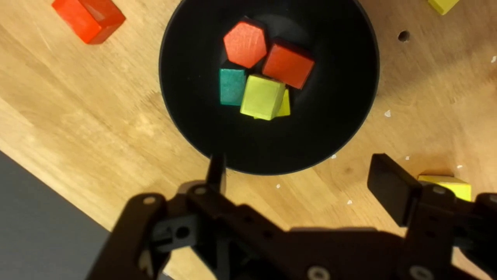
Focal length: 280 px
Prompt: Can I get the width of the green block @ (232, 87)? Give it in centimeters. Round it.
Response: 2 centimeters

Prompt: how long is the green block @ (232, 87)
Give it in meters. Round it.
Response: 0.03 meters

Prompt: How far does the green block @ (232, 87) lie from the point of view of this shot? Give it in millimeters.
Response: 260 millimeters

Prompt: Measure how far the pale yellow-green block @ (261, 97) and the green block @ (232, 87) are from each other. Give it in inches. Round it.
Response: 1 inch

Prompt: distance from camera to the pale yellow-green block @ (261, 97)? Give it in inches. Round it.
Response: 10 inches

